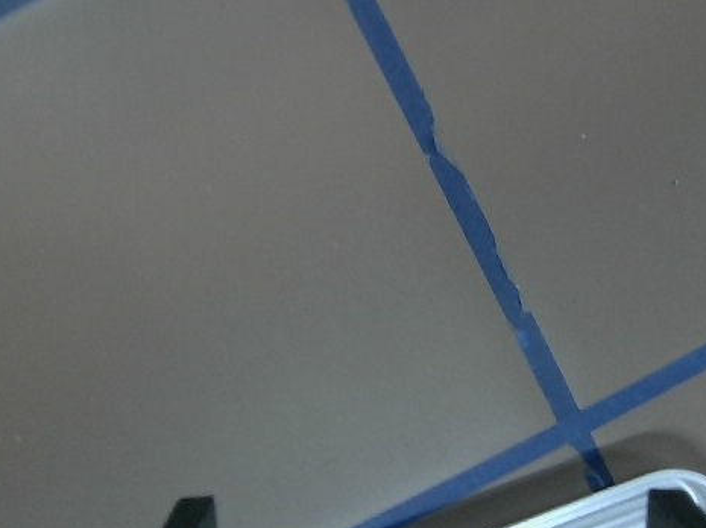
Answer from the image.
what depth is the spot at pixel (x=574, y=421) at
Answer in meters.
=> 0.277
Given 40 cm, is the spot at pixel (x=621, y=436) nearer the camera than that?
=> Yes.
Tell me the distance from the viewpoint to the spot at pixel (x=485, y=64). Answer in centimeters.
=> 25.5
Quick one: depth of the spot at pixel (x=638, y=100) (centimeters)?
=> 25.8
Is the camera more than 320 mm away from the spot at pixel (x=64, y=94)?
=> No.
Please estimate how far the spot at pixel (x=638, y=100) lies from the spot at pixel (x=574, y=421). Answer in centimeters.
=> 12.6
